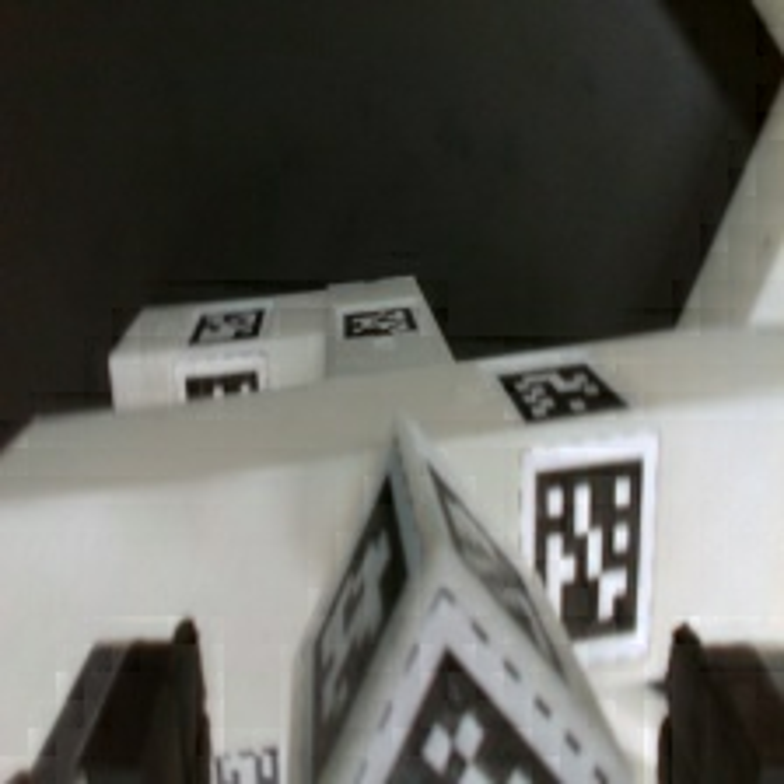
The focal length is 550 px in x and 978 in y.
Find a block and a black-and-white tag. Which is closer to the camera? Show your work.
Block: pixel (383, 323), depth: about 15.4 cm
Black-and-white tag: pixel (568, 390), depth: about 11.1 cm
Compare the depths: 11.1 < 15.4
Closer: black-and-white tag
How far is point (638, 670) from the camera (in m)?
0.108
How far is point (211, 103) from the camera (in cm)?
17.3
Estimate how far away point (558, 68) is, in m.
0.184
